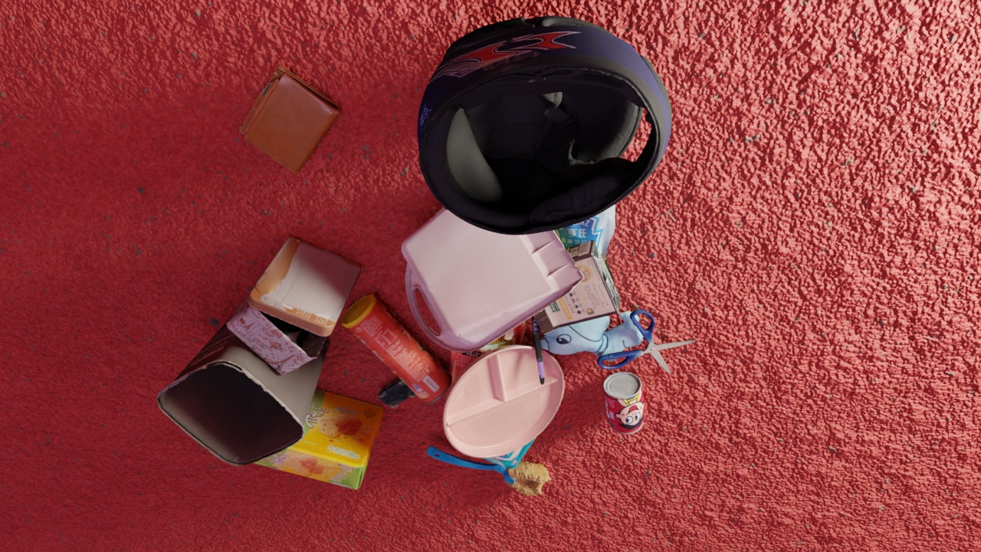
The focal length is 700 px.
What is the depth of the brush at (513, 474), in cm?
138.4
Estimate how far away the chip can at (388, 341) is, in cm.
122.4
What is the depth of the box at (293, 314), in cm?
111.2
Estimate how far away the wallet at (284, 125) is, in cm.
102.1
